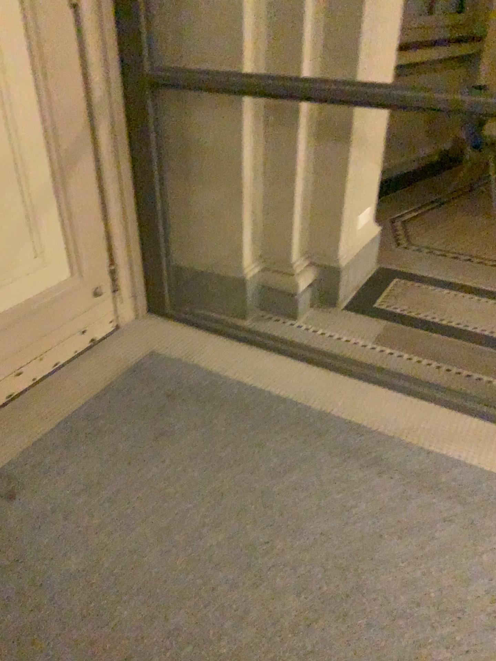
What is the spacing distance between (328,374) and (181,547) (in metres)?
1.05

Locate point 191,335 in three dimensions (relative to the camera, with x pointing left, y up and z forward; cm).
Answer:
(27, -6, 269)

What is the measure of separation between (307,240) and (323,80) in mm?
754

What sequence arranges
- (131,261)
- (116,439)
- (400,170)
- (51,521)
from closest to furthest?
(51,521) → (116,439) → (131,261) → (400,170)

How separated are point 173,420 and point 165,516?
0.46m

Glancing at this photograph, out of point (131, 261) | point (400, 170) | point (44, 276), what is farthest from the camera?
point (400, 170)

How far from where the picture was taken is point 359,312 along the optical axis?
9.57ft

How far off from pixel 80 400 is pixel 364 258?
1.82m

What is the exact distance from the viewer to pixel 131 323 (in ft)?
9.15

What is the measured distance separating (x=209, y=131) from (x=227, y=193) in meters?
0.29

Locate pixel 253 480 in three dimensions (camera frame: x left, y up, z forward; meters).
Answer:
(-0.02, -0.54, 1.89)

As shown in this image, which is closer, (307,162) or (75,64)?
(75,64)

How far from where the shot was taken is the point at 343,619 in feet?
4.82

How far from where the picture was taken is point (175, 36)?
231cm

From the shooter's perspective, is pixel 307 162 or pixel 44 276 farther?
pixel 307 162

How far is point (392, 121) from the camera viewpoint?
14.8 feet

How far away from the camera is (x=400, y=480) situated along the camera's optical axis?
1888mm

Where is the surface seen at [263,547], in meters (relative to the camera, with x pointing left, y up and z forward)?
(-0.05, -0.68, 1.66)

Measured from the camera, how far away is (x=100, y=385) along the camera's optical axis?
7.68ft

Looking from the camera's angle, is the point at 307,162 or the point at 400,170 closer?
the point at 307,162

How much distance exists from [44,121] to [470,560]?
2077mm

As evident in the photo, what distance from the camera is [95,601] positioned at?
1509mm

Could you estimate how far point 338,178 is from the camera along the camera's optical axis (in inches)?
105
